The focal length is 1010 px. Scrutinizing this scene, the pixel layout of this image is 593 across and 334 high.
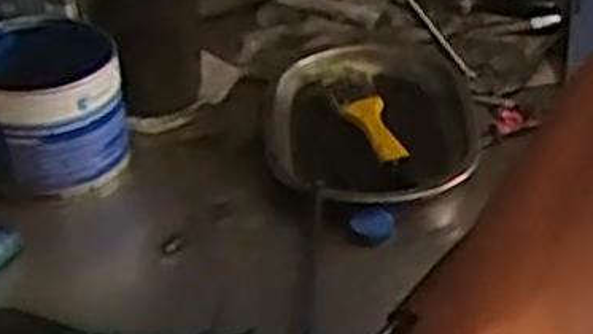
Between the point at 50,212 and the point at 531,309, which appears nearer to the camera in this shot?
the point at 531,309

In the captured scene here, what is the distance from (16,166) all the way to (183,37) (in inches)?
9.28

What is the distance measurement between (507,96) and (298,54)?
0.182m

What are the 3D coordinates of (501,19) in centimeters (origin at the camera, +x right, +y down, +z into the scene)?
(18.6, -13.4, 91.2)

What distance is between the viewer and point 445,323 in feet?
1.070

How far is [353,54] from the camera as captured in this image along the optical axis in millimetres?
856

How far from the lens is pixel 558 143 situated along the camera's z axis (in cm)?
36.4

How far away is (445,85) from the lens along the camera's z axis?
33.54 inches

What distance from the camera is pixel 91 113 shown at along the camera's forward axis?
2.316 ft

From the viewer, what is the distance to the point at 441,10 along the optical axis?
94.6 centimetres

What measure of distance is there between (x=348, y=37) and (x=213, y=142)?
0.566ft

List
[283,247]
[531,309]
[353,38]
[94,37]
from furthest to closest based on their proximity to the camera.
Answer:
1. [353,38]
2. [94,37]
3. [283,247]
4. [531,309]

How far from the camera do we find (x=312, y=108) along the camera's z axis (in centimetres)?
83.5

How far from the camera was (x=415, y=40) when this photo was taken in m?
0.890

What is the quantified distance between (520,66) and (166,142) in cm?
30.5

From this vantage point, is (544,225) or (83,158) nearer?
(544,225)

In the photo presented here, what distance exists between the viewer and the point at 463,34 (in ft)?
2.974

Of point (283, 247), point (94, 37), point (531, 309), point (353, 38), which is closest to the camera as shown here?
point (531, 309)

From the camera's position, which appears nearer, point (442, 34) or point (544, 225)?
point (544, 225)

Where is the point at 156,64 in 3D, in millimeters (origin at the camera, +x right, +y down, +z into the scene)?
(-114, -84, 866)

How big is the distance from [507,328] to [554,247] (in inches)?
1.53

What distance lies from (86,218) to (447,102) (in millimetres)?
312

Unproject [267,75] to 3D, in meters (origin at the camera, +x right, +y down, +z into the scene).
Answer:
(-0.023, -0.076, 0.858)
